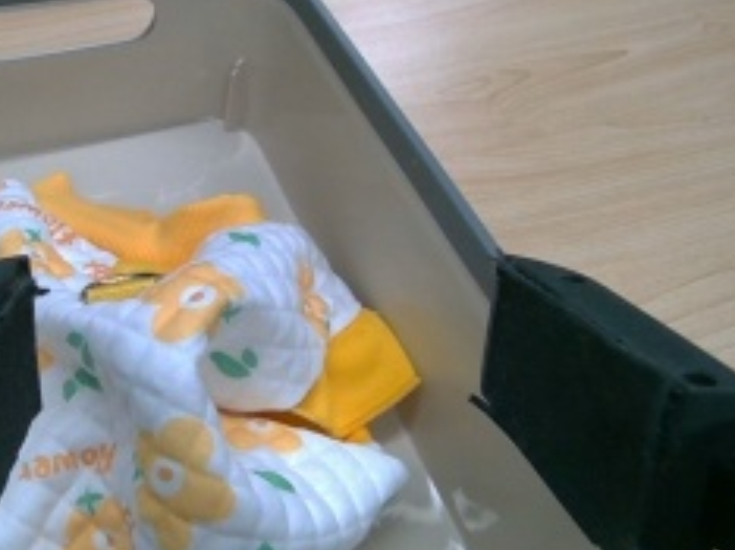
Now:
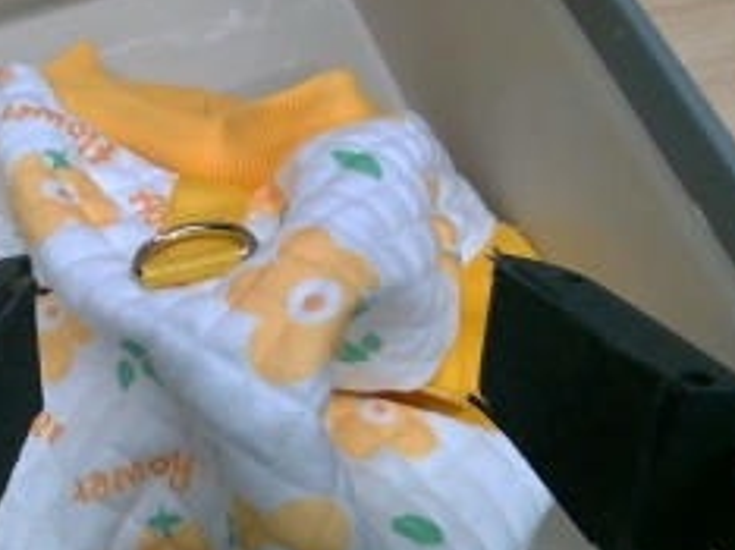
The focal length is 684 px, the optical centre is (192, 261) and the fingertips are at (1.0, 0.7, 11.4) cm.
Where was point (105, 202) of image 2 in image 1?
[65, 265]
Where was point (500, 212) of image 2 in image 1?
[366, 302]
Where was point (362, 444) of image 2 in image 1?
[245, 442]
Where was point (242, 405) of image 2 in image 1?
[145, 357]
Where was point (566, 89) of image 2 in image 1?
[394, 205]
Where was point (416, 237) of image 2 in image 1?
[281, 284]
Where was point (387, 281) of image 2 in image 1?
[251, 297]
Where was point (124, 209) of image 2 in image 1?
[78, 271]
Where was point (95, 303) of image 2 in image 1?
[52, 313]
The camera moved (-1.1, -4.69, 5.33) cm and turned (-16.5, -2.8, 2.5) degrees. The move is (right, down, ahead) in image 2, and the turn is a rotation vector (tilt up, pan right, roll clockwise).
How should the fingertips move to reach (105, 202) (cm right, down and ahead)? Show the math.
In image 1: (65, 265)
Lens distortion: small
With the camera's turn undone = (65, 265) rotated by (16.5, 2.8, -2.5) degrees = (91, 69)
Shift in y = 69 - 202 = -133 px
Pixels from centre = 69 - 261 = -192 px
Depth = (focal length * move down - pixels from centre * move ahead) / shift = (684 * (-4.69) - (-192) * 5.33) / (-133) = (-3207.96 - (-1023.36)) / (-133) = -2184.6 / (-133) = 16.4 cm
Right of the camera = (x - centre x) * depth / focal length = (105 - 192) * 16.4 / 684 = -2.1 cm
Down from the camera = (y - centre y) * depth / focal length = (202 - 261) * 16.4 / 684 = -1.4 cm
From the fingertips = (right, down, depth) - fingertips = (-2.1, -1.4, 16.4) - (1.0, 0.7, 11.4) = (-3.1, -2.1, 5.0) cm
Between the fingers? no
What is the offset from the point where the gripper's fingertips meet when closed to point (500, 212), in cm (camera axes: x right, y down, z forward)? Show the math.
In image 1: (366, 302)
Lens distortion: small
With the camera's turn undone = (366, 302) rotated by (16.5, 2.8, -2.5) degrees = (405, 93)
Shift in y = 93 - 212 = -119 px
Pixels from centre = 93 - 261 = -168 px
Depth = (focal length * move down - pixels from centre * move ahead) / shift = (684 * (-4.69) - (-168) * 5.33) / (-119) = (-3207.96 - (-895.44)) / (-119) = -2312.52 / (-119) = 19.4 cm
Right of the camera = (x - centre x) * depth / focal length = (500 - 192) * 19.4 / 684 = 8.7 cm
Down from the camera = (y - centre y) * depth / focal length = (212 - 261) * 19.4 / 684 = -1.4 cm
From the fingertips = (right, down, depth) - fingertips = (8.7, -1.4, 19.4) - (1.0, 0.7, 11.4) = (7.7, -2.1, 8.0) cm
Between the fingers? no
